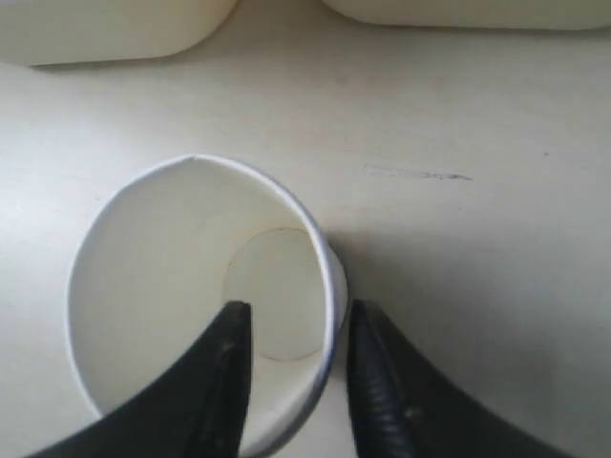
nearest pick (the paper cup located at column 172, row 286, the surface at column 258, row 158): the paper cup located at column 172, row 286
the surface at column 296, row 162–the paper cup located at column 172, row 286 distance: 7.3 centimeters
the surface at column 296, row 162 observed depth: 20.1 centimeters
camera range to the surface at column 217, row 96: 21.4 centimeters
farther one between the surface at column 109, row 96 and the surface at column 335, row 183: the surface at column 109, row 96
the surface at column 186, row 86 ↔ the surface at column 217, row 96 distance: 1.7 centimeters
